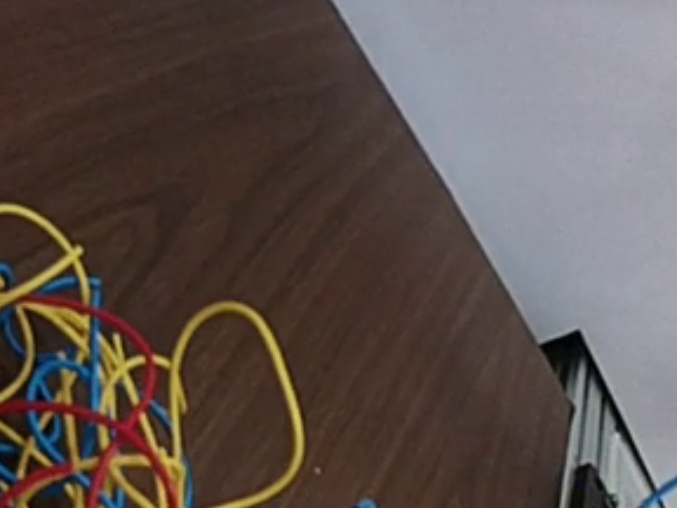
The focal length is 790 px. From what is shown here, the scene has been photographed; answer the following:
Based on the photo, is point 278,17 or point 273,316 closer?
point 273,316

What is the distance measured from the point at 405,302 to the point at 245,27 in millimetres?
156

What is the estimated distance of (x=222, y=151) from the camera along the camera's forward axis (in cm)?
31.4

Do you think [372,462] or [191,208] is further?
[372,462]

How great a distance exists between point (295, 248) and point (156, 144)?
7.7cm

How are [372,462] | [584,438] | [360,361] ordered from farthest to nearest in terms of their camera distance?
1. [584,438]
2. [360,361]
3. [372,462]

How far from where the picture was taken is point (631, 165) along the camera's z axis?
0.519 metres

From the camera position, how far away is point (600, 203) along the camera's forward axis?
537 millimetres

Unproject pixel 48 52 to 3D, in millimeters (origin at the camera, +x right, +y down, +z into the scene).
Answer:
(-98, -69, 251)

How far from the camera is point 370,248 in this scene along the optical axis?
0.384 metres

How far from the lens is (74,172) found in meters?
0.241

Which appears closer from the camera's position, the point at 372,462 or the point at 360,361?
the point at 372,462

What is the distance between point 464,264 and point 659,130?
0.170 metres

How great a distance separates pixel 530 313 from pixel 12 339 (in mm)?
464

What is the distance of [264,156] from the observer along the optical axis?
33.8 cm

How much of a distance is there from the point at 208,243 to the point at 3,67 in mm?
96

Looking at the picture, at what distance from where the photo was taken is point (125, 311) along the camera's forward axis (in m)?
0.236

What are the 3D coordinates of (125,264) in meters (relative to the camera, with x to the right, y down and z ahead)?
(-0.067, 0.003, 0.244)

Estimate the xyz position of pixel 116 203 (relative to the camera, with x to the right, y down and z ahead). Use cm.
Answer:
(-7.3, -1.7, 25.2)

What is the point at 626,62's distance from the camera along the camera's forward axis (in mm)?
492

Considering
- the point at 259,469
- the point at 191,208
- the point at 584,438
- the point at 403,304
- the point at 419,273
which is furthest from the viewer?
the point at 584,438

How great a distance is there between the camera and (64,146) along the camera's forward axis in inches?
9.50
